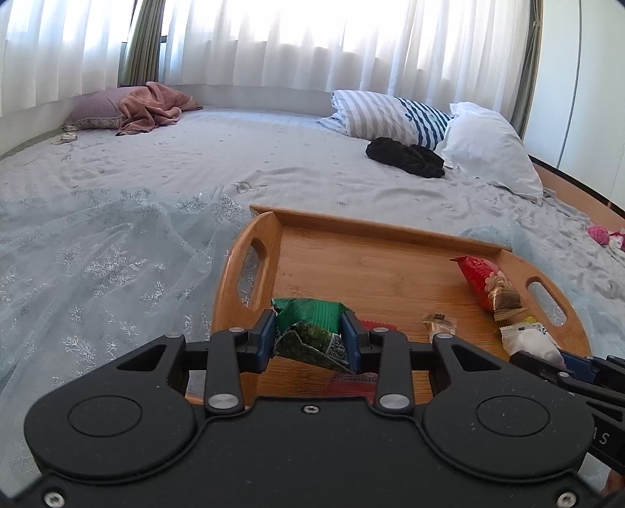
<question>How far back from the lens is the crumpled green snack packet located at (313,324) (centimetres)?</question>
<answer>13.8 cm.</answer>
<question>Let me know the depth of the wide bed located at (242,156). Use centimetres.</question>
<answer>60.7 cm.</answer>
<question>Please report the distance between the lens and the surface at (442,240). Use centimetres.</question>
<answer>34.7 cm.</answer>
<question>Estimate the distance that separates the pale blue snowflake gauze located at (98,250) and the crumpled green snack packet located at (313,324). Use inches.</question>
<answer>9.6 in.</answer>
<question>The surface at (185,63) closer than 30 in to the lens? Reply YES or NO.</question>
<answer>NO.</answer>
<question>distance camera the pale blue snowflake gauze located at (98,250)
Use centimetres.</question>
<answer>23.9 cm.</answer>
